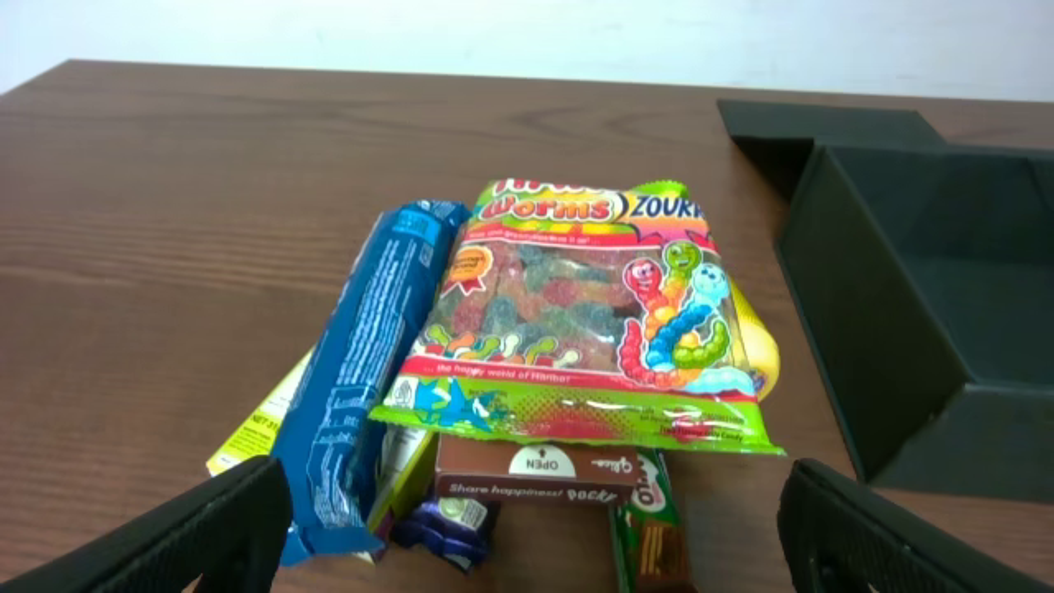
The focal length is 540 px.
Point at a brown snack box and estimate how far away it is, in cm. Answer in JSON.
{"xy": [488, 470], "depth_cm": 19.1}
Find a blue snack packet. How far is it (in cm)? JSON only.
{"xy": [326, 445], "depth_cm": 18.2}
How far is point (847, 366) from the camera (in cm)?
27.2
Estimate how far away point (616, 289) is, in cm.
22.8
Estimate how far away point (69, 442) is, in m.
0.253
